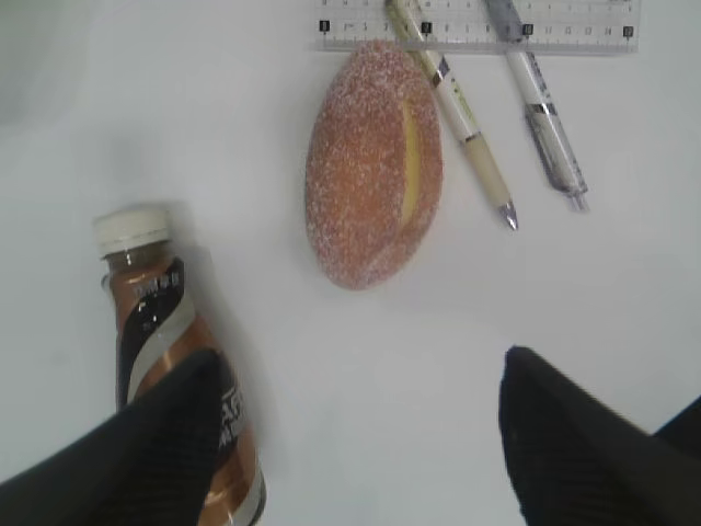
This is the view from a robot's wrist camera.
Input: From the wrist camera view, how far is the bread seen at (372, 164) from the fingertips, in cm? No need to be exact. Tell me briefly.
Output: The gap from the gripper tips to the bread seen at (372, 164) is around 12 cm.
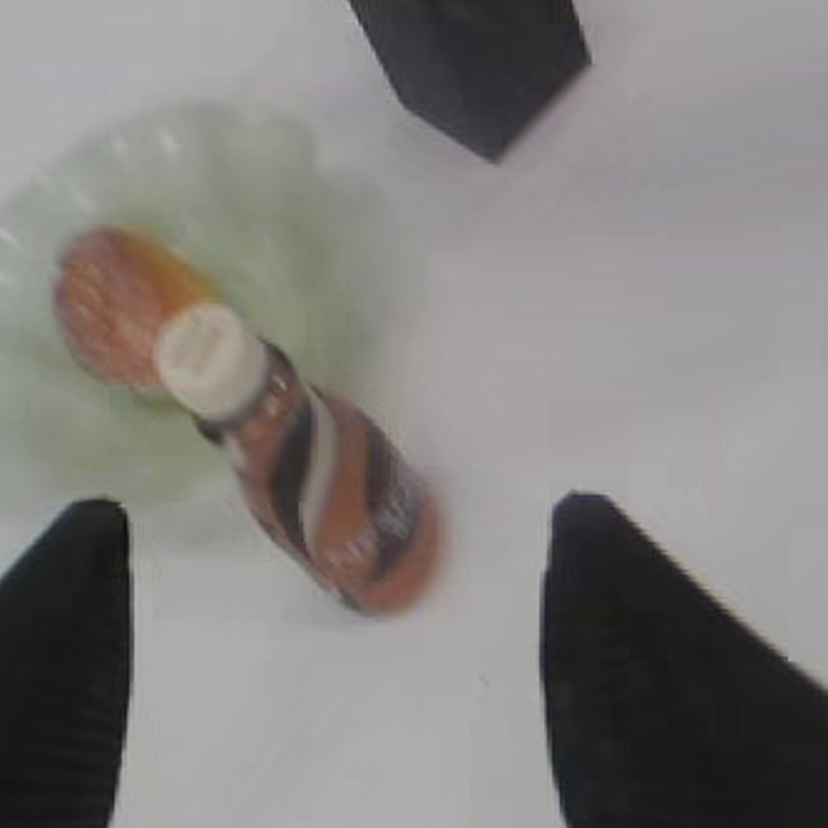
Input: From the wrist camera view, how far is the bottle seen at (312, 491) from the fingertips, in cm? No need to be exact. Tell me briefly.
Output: The gap from the gripper tips to the bottle seen at (312, 491) is around 30 cm.
